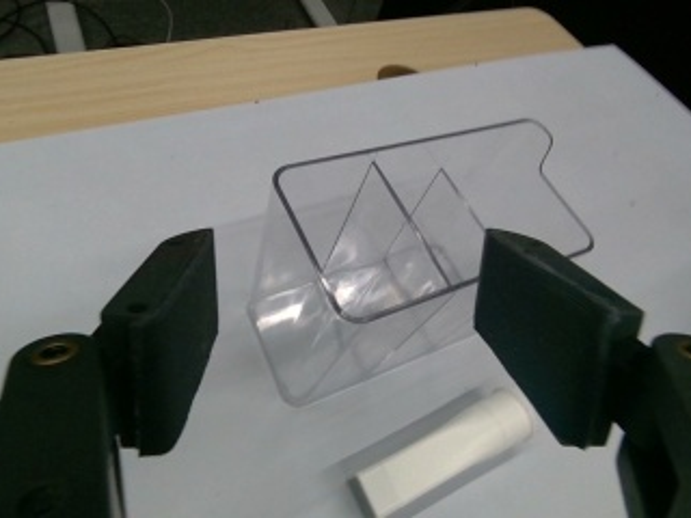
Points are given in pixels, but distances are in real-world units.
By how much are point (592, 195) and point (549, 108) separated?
0.299 ft

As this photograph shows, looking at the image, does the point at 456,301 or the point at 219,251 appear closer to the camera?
the point at 456,301

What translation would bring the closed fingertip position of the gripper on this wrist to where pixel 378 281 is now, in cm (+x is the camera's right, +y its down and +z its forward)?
(1.5, 0.5, 15.1)

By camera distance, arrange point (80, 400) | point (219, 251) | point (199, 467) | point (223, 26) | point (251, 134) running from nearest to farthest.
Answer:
point (80, 400), point (199, 467), point (219, 251), point (251, 134), point (223, 26)

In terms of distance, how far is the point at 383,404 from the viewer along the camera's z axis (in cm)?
23.2

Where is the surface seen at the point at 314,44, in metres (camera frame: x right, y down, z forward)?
(-0.028, -0.186, 0.404)

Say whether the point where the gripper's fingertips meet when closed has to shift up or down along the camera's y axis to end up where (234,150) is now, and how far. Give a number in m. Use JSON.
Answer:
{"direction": "up", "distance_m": 0.076}

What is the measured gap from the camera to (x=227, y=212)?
0.267m

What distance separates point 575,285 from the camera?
8.1cm

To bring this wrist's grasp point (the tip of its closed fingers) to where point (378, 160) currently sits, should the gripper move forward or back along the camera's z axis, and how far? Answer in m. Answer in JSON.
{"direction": "forward", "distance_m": 0.068}

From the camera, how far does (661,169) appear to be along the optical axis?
1.310ft

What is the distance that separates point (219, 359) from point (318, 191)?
0.331 ft

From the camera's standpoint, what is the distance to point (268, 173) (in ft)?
0.950

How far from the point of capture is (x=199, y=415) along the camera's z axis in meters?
0.207

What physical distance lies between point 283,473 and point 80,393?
164 millimetres

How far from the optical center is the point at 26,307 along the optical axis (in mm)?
211

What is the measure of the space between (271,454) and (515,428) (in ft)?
0.365

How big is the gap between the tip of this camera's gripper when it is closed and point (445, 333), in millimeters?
120

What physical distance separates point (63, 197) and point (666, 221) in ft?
1.349

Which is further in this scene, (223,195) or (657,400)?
(223,195)

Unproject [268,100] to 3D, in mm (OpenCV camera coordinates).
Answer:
(-54, -110, 323)

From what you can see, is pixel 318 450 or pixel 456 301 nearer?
pixel 456 301

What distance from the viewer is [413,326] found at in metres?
0.175

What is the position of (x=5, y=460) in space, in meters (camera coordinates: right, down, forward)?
(-0.038, 0.022, 0.049)

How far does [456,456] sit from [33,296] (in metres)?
0.209

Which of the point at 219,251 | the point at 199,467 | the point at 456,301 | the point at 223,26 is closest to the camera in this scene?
the point at 456,301

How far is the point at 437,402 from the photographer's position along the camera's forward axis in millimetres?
240
